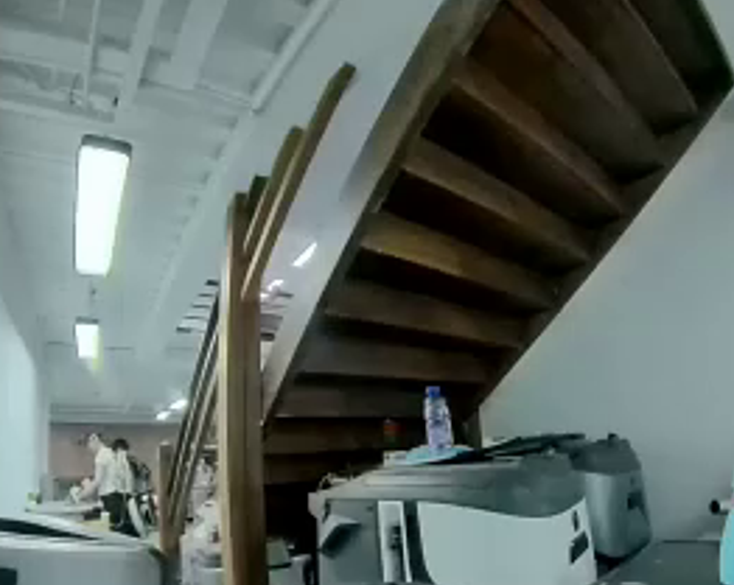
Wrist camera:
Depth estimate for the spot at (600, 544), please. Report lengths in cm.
approx. 113.0 centimeters
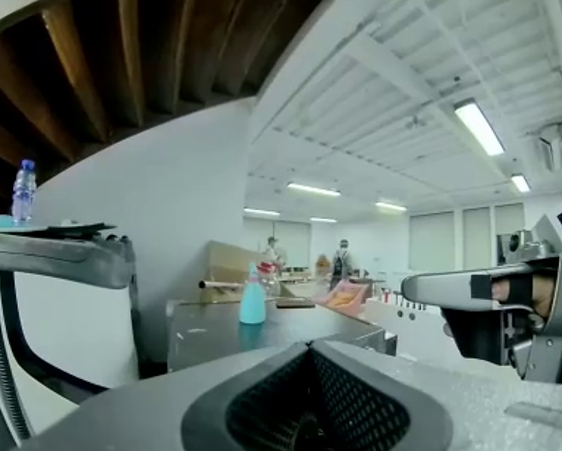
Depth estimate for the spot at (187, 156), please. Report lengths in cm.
approx. 178.2 centimeters
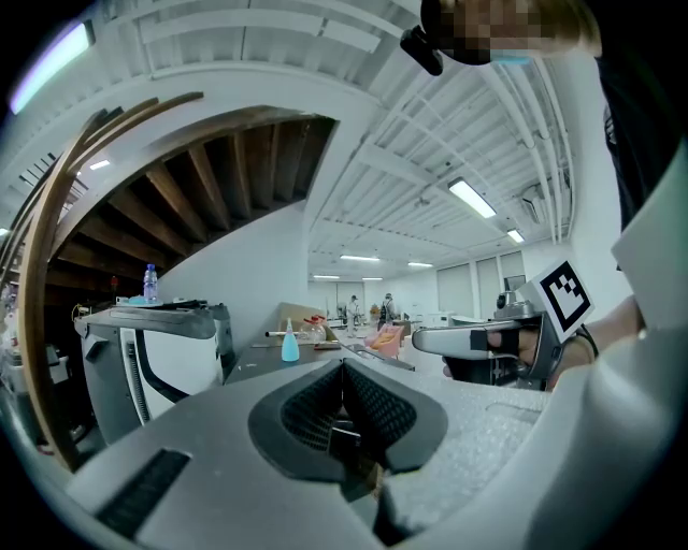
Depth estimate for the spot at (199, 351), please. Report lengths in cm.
approx. 52.2 centimeters
